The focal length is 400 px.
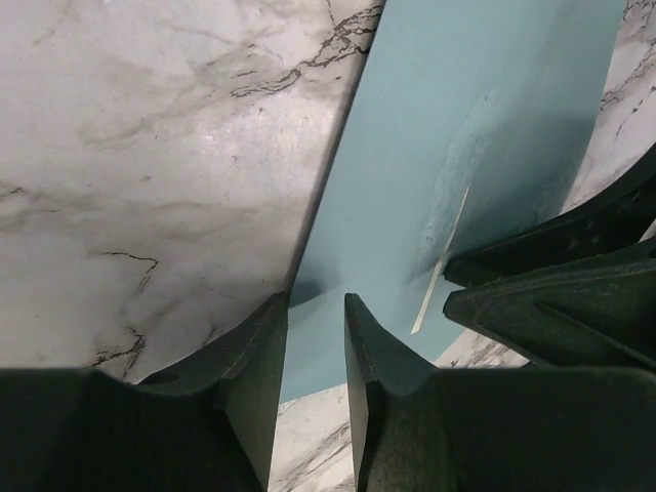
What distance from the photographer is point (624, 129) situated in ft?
0.90

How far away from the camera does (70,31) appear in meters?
0.08

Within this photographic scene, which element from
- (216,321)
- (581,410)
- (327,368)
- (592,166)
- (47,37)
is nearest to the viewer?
(581,410)

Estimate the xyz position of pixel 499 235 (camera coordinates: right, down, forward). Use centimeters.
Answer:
(9.7, -0.9, 23.2)

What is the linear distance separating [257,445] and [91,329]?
0.06 m

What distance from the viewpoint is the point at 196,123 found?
102mm

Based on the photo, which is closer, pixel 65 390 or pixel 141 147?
pixel 65 390

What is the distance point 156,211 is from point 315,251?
0.193ft

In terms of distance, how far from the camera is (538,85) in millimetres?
182

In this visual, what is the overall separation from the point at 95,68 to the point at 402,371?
8.9cm

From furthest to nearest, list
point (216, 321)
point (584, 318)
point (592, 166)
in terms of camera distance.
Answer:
point (592, 166), point (584, 318), point (216, 321)

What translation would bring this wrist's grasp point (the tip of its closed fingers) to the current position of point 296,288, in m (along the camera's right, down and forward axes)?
(-0.006, -0.005, 0.003)

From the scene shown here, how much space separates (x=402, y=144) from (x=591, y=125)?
159 mm

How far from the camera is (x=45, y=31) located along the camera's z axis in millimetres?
77

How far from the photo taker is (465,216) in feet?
0.65

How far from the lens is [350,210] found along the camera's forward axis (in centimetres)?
14.8

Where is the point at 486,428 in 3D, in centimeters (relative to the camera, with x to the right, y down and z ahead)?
(1.2, 1.4, 3.0)

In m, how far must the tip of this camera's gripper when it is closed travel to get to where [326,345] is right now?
0.04

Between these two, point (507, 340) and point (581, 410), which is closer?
point (581, 410)

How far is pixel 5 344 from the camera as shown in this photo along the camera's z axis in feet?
0.33

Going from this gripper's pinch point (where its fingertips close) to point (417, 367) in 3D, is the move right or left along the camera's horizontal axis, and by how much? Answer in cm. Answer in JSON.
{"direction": "right", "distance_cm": 2.4}

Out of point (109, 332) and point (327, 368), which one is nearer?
point (109, 332)

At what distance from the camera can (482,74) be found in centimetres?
15.5

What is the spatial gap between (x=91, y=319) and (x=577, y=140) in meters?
0.26

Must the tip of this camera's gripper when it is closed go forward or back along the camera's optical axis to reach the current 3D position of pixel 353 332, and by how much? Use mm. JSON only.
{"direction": "back", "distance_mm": 45}

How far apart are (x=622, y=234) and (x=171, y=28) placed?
0.21 metres

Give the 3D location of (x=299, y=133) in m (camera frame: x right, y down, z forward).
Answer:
(-0.010, -0.036, 0.122)
